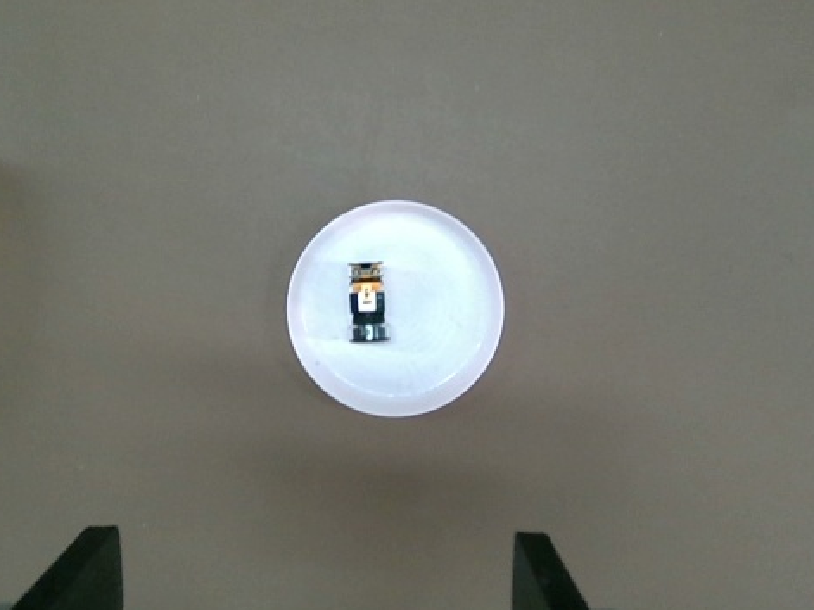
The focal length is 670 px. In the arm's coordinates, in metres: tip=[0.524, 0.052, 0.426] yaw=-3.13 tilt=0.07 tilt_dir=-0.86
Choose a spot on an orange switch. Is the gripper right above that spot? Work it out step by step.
Orange switch: at (367, 305)
Where the gripper would land: (371, 342)
Offset right in the picture ≈ -0.003 m
Offset up in the picture ≈ 0.033 m
Picture right, in the arm's axes = (cos(yaw), sin(yaw)) = (cos(-3.13), sin(-3.13)) = (-1.000, -0.012)
Picture up, in the arm's axes = (-sin(yaw), cos(yaw)) = (0.012, -1.000)
Move = offset right · picture right + offset up · picture up = -0.003 · (-1.000, -0.012) + 0.033 · (0.012, -1.000) = (0.003, -0.033) m
Goal = tip + move = (0.524, 0.052) + (0.003, -0.033) = (0.527, 0.019) m
Distance to move = √(0.003² + (-0.033)²) = 0.033 m
Lined up (within 0.02 m)? 0.033 ≥ 0.02, so no
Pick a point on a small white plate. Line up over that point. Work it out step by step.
Small white plate: at (441, 329)
Where the gripper would land: (371, 342)
Offset right in the picture ≈ 0.061 m
Offset up in the picture ≈ 0.010 m
Picture right, in the arm's axes = (cos(yaw), sin(yaw)) = (cos(-3.13), sin(-3.13)) = (-1.000, -0.012)
Picture up, in the arm's axes = (-sin(yaw), cos(yaw)) = (0.012, -1.000)
Move = offset right · picture right + offset up · picture up = 0.061 · (-1.000, -0.012) + 0.010 · (0.012, -1.000) = (-0.061, -0.011) m
Goal = tip + move = (0.524, 0.052) + (-0.061, -0.011) = (0.463, 0.041) m
Distance to move = √((-0.061)² + (-0.011)²) = 0.062 m
Lined up before moving (within 0.02 m)? 0.062 ≥ 0.02, so no
